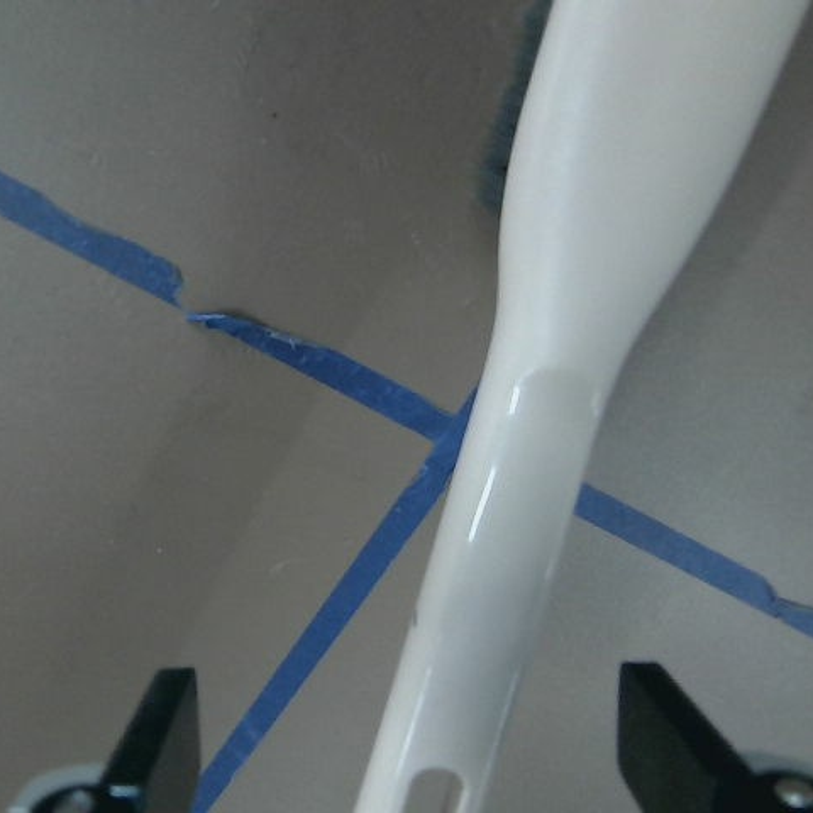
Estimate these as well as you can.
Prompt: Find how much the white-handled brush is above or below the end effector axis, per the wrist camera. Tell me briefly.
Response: I'd say 0.112 m up.

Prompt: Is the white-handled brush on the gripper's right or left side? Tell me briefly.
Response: Going by the photo, right.

